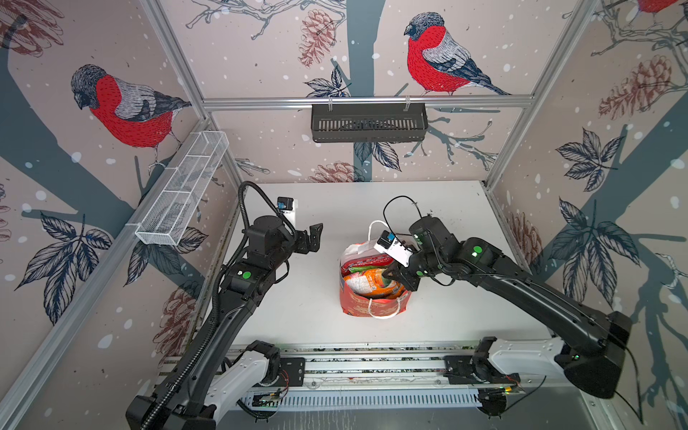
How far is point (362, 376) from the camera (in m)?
0.743
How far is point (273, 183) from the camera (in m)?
1.254
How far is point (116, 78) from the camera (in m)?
0.639
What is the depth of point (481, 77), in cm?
90.9
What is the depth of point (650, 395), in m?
0.601
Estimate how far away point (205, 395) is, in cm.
42.1
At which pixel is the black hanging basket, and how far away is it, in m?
(358, 123), 1.077 m
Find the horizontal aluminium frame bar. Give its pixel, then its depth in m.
(372, 107), 0.932 m
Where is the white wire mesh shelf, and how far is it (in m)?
(181, 198), 0.773 m
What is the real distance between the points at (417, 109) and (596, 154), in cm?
53.0
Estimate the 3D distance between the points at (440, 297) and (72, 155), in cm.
103.8
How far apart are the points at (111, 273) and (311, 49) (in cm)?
81.3
